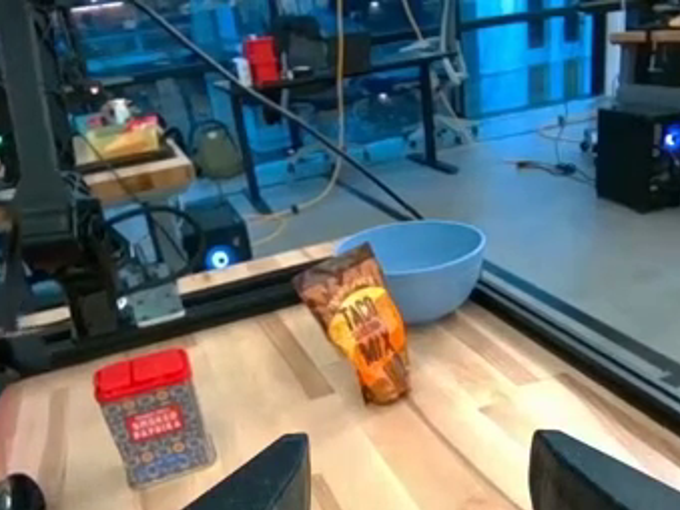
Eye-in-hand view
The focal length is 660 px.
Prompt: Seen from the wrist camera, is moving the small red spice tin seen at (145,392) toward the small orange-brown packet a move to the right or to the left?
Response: right

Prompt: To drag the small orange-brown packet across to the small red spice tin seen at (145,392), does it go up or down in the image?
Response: down

